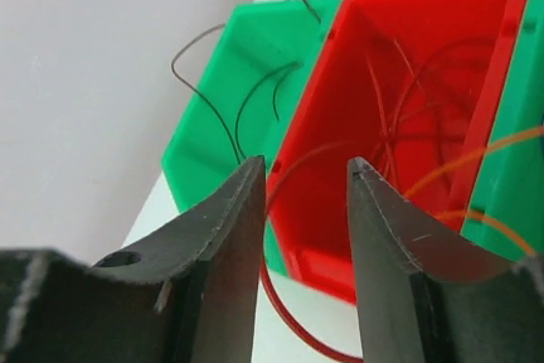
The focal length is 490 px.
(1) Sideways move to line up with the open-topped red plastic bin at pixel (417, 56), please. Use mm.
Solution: Best guess: 73mm right.
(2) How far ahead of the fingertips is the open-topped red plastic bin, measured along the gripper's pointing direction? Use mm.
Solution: 153mm along the approach axis.
